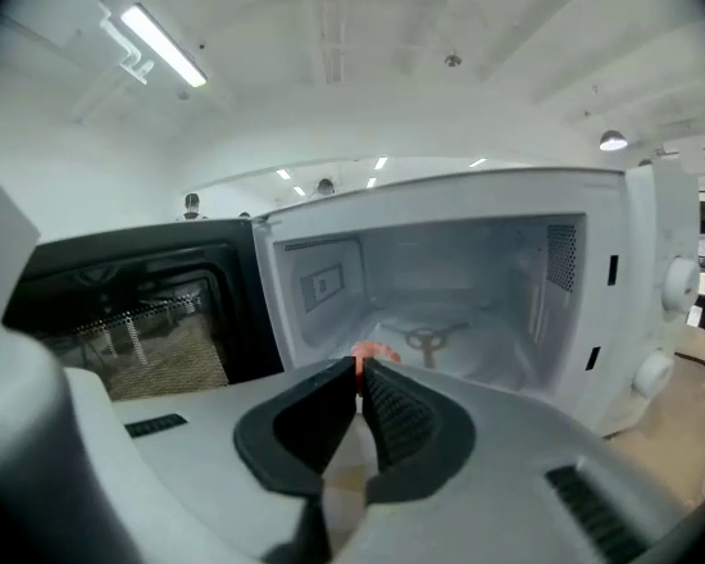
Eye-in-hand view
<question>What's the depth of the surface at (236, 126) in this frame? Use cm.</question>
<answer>about 218.0 cm</answer>
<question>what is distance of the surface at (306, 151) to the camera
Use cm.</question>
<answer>about 241.7 cm</answer>
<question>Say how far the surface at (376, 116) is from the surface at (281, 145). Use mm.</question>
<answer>about 1503 mm</answer>
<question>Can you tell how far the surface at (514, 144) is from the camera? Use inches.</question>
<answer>about 91.6 in</answer>
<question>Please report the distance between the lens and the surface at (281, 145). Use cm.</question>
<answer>about 235.7 cm</answer>
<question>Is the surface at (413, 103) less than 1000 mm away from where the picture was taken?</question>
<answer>no</answer>
